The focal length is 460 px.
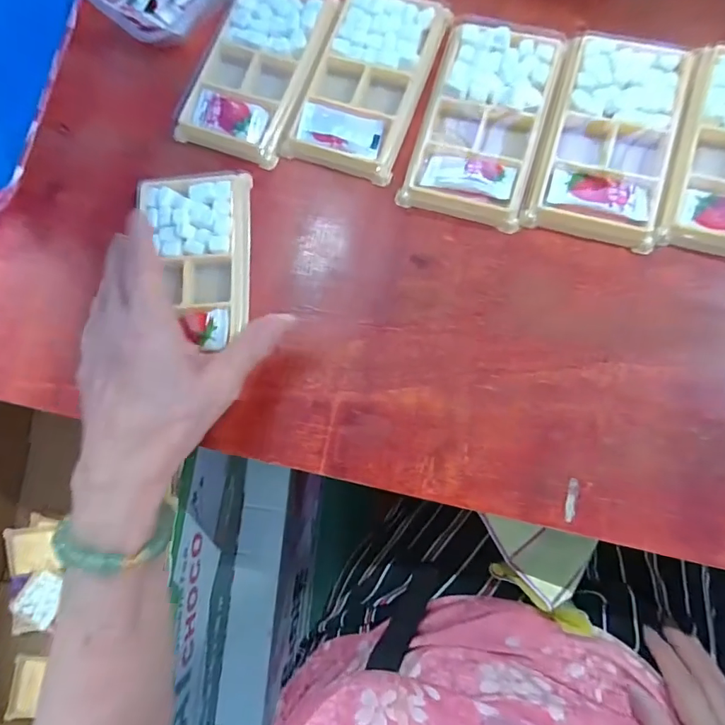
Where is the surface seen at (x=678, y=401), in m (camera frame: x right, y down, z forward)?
(0.184, 0.023, 0.271)

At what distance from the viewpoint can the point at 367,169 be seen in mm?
313

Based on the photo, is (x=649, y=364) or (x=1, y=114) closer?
(x=649, y=364)

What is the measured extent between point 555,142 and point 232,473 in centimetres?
52.0

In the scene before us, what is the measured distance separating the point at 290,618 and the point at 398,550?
36.9 cm

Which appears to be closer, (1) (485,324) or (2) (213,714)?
(1) (485,324)

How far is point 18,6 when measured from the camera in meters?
0.331

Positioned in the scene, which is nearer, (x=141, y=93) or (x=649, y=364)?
(x=649, y=364)

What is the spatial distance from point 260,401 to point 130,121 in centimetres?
24.2

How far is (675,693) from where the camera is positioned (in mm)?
338

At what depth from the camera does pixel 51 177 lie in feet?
1.119

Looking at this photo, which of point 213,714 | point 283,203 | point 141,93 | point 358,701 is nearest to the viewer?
point 358,701

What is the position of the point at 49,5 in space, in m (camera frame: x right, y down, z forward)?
(-0.234, -0.267, 0.346)

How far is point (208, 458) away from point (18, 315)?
0.237 meters

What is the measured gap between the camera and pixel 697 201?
11.25 inches

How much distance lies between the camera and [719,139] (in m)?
0.288

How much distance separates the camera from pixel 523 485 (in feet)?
0.897

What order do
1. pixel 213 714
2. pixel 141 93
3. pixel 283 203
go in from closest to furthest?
1. pixel 283 203
2. pixel 141 93
3. pixel 213 714

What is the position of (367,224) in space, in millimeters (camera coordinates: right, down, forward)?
(3, -94, 315)

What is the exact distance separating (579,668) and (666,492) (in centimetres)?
16.2

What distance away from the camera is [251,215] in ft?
1.054

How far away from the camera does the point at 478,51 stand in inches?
12.32

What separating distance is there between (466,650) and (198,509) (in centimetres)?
29.7
